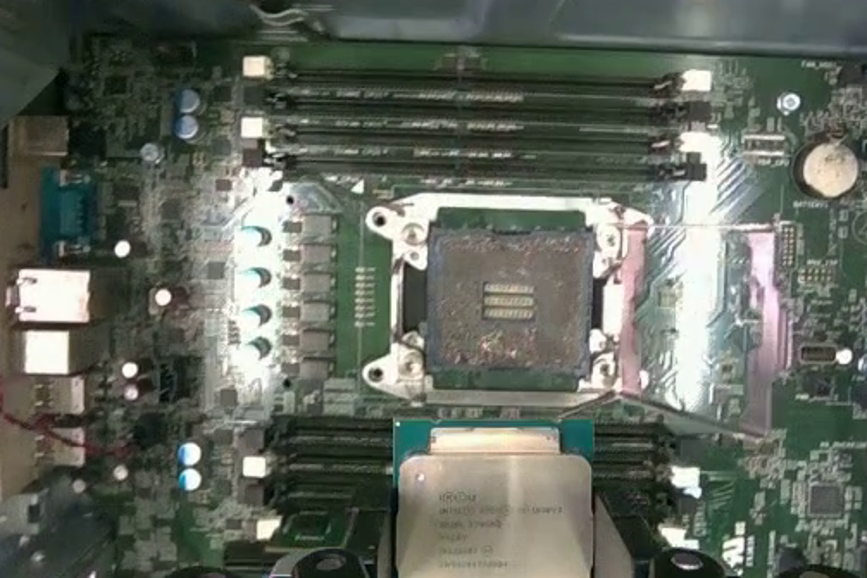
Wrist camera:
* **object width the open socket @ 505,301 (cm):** 9
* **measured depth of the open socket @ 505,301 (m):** 0.25
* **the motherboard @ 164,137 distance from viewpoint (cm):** 25
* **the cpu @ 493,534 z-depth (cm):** 14
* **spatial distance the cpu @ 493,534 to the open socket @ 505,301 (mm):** 110
